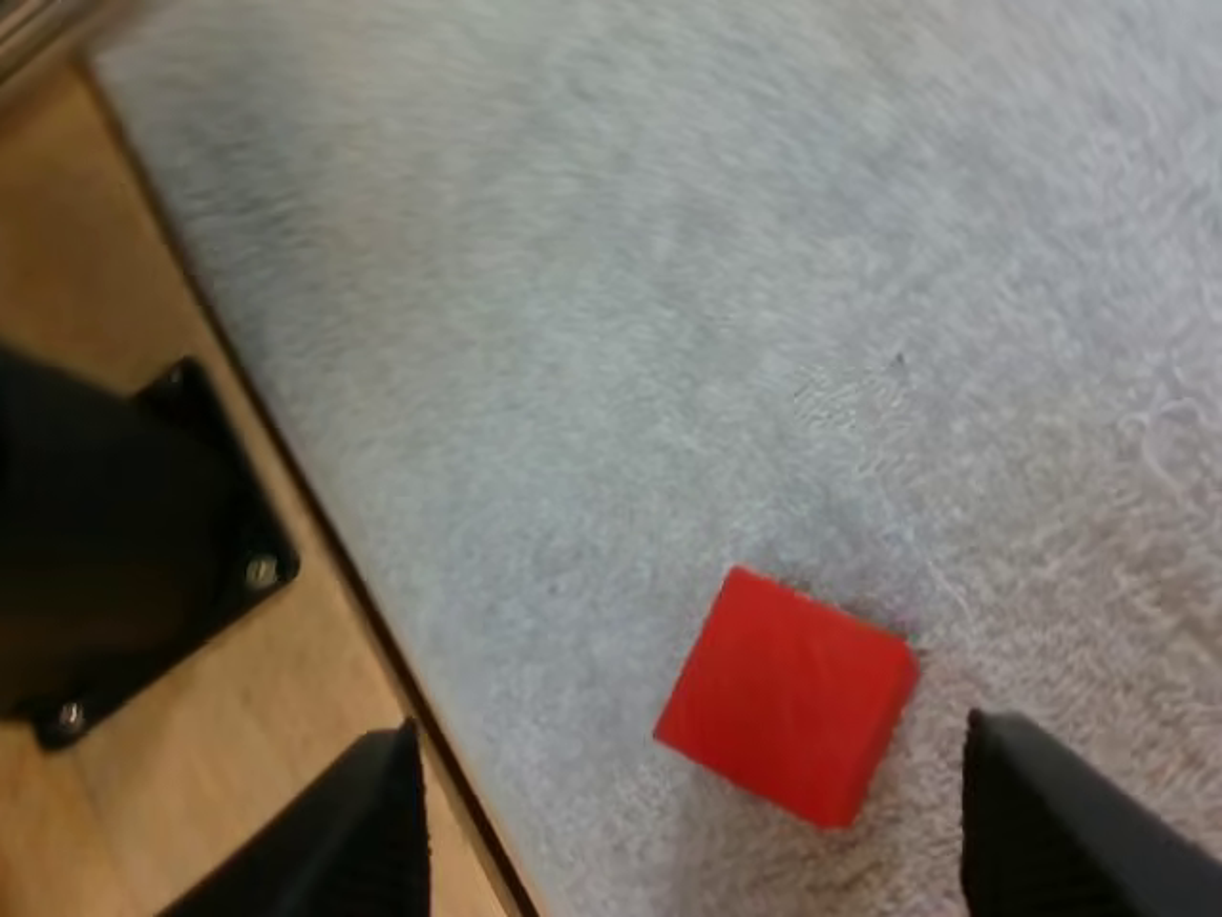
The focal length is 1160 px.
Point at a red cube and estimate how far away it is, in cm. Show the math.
Location: (783, 696)
Edges: (689, 652), (886, 745)
Apparent size = sqrt((886 - 689)^2 + (745 - 652)^2) = 218 px
Real size ≈ 4.2 cm
Distance from the camera = focal length * real size / apparent size = 1160 * 4.2 / 218 = 22.3 cm
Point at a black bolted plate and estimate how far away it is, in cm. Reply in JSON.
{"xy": [233, 520], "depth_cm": 31.5}
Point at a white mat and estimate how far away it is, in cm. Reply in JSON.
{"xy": [629, 287], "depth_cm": 30.0}
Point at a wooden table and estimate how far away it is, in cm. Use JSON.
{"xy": [77, 249], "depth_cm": 36.2}
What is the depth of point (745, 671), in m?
0.229
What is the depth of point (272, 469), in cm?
32.1
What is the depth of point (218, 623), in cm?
31.0
